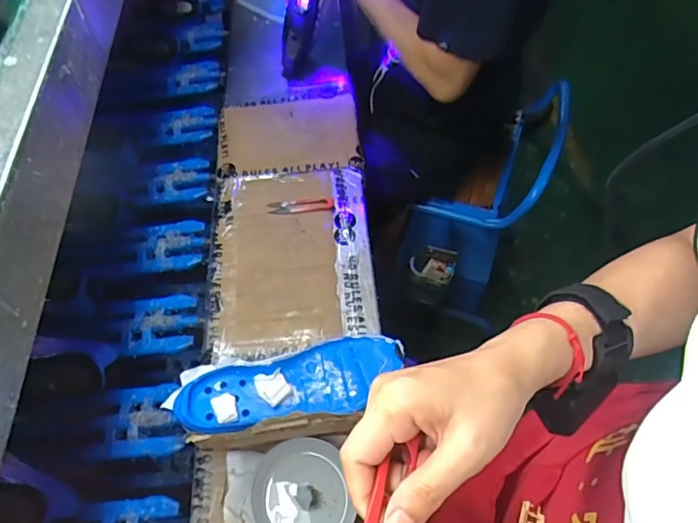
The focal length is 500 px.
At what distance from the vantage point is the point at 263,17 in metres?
1.086

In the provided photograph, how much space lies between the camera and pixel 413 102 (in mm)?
1080

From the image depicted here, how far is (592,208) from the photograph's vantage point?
158.6 cm

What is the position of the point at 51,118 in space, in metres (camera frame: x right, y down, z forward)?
(-0.244, -0.117, 0.397)

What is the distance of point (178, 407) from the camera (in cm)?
53.3

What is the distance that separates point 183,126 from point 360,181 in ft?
1.271

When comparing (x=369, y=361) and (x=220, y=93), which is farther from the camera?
(x=220, y=93)

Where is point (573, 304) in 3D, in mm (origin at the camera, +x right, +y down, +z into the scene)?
(144, 28, 332)

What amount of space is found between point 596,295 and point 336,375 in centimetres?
32.0

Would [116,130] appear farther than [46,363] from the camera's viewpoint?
Yes

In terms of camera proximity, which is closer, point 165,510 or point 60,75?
point 60,75

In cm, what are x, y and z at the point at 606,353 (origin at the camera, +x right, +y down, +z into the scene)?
(16.3, 5.9, 32.7)

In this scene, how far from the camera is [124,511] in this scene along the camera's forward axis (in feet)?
1.942

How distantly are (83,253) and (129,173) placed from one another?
0.584 feet

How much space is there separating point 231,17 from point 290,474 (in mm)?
1012

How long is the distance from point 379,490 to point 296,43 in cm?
84.7

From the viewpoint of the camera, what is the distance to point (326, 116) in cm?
88.9

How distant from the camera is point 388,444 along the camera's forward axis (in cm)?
26.3

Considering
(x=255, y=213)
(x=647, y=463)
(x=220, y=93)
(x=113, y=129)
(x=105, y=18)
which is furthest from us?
(x=220, y=93)

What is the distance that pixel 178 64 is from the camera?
1.043 meters

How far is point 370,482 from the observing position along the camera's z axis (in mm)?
263

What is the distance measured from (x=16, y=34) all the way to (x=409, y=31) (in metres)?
0.523

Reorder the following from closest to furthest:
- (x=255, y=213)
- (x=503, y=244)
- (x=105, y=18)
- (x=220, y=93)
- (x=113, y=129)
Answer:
(x=105, y=18) < (x=255, y=213) < (x=113, y=129) < (x=220, y=93) < (x=503, y=244)
